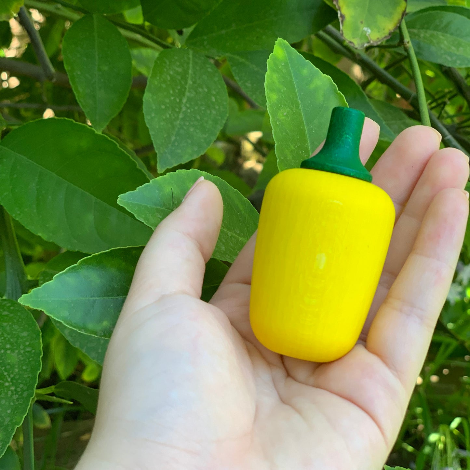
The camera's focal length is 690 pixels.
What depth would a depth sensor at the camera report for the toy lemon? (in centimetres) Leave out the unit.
21.5

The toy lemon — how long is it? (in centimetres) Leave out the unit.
8.0

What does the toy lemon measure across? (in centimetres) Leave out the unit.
4.1

